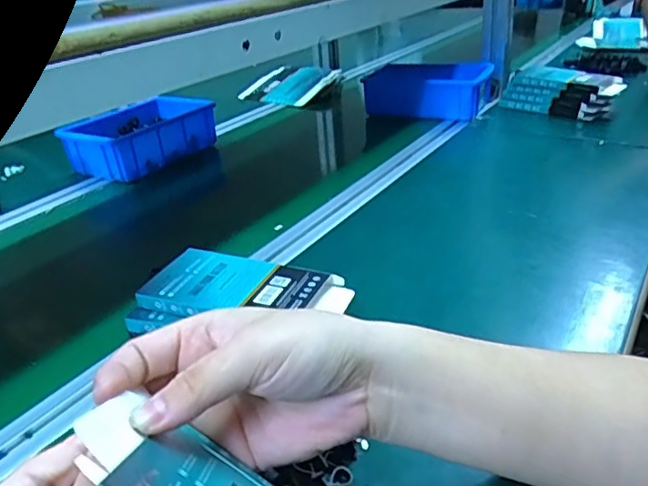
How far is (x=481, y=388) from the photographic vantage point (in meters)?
0.281

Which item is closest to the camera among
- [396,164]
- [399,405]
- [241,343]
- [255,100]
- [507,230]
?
[241,343]

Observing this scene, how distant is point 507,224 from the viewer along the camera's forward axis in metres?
0.602

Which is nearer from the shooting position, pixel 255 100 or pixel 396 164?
pixel 396 164

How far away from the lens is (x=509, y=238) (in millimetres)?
572

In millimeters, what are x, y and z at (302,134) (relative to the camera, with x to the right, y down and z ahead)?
(-40, -206, 1097)

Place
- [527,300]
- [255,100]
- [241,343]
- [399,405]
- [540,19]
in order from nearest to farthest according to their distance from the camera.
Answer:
[241,343] < [399,405] < [527,300] < [255,100] < [540,19]

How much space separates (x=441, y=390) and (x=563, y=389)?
65 millimetres

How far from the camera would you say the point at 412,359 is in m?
0.275

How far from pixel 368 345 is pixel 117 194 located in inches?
23.32

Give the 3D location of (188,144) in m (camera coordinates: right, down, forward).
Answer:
(-0.199, -0.145, 0.852)

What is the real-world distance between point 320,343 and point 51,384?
27.6cm

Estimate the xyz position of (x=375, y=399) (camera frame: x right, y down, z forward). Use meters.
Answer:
(0.024, 0.073, 0.269)

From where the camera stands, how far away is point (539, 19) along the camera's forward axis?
2.500m

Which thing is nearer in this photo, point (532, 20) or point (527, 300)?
point (527, 300)

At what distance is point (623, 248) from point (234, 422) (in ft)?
1.390

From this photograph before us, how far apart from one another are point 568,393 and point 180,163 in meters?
0.673

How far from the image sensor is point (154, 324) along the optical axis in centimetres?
44.3

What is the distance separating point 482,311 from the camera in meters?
0.479

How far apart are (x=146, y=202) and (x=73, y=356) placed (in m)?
0.362

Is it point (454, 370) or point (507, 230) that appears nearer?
point (454, 370)

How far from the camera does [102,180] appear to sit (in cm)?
78.7

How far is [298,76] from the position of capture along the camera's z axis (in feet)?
3.823
